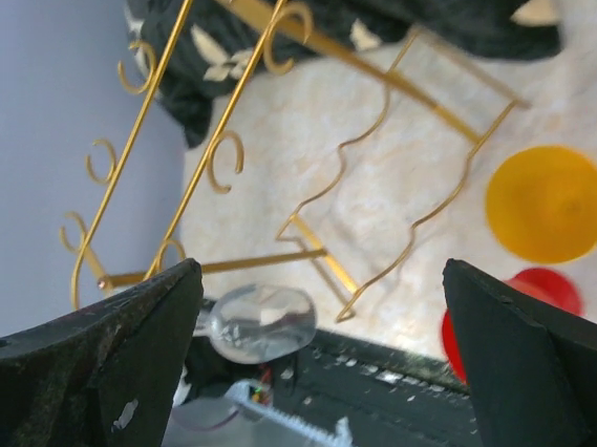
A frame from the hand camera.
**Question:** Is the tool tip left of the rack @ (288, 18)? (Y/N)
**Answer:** N.

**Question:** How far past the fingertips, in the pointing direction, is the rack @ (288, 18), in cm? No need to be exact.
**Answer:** About 13 cm.

